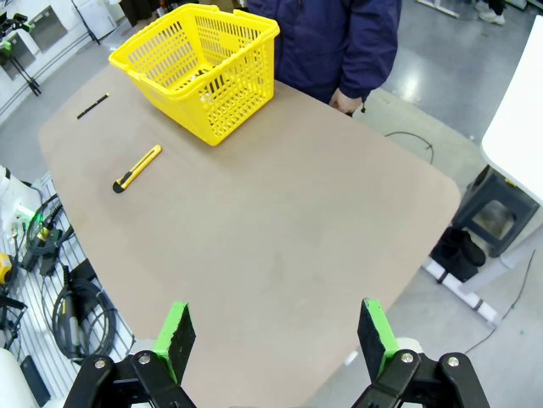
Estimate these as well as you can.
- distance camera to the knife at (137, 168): 64.3 cm
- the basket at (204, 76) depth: 45.9 cm
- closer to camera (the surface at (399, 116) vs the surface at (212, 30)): the surface at (212, 30)
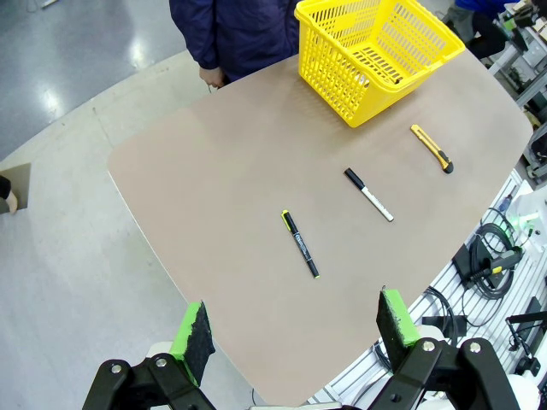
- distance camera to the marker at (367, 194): 59.4 cm
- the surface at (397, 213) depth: 59.6 cm
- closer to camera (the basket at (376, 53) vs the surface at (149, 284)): the basket at (376, 53)
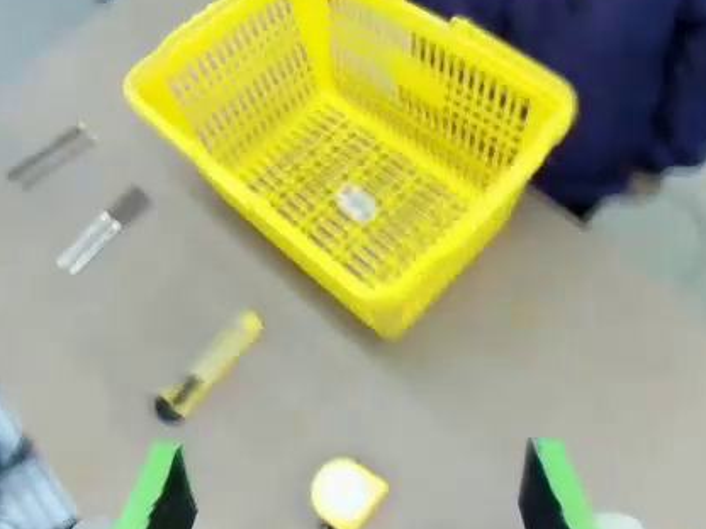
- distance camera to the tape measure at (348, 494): 53.3 cm
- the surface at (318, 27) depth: 66.5 cm
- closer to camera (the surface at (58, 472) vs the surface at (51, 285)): the surface at (58, 472)
